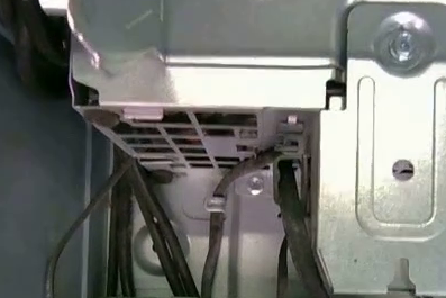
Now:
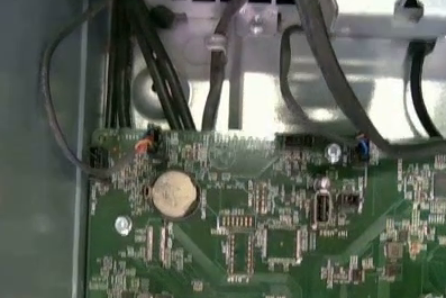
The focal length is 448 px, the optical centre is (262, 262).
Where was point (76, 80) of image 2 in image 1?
[79, 259]
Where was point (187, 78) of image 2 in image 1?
[186, 233]
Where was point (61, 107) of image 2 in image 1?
[64, 297]
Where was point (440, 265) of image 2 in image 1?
out of view
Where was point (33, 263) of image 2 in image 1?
out of view
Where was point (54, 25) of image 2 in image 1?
[57, 225]
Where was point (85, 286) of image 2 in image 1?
out of view
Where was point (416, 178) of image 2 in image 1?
out of view
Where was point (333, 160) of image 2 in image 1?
out of view
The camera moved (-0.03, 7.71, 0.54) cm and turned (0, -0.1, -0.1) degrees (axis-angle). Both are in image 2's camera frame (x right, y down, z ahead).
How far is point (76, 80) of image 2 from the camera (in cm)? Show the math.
Match in image 1: (79, 259)
Lens distortion: small
Without the rotation = (79, 259) rotated by (0, 0.1, 0.1) degrees = (80, 259)
Disparity in y = 259 - 80 = 179 px
Pixels from centre = 259 - 262 = -3 px
Depth = (focal length * move down - pixels from centre * move ahead) / disparity = (448 * 7.71 - (-3) * 0.54) / 179 = (3454.08 - (-1.62)) / 179 = 3455.7 / 179 = 19.3 cm
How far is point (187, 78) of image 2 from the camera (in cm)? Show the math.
Match in image 1: (186, 233)
Lens distortion: small
Without the rotation = (186, 233) rotated by (0, 0.1, 0.1) degrees = (187, 233)
Disparity in y = 233 - 78 = 155 px
Pixels from centre = 233 - 262 = -29 px
Depth = (focal length * move down - pixels from centre * move ahead) / disparity = (448 * 7.71 - (-29) * 0.54) / 155 = (3454.08 - (-15.66)) / 155 = 3469.74 / 155 = 22.4 cm
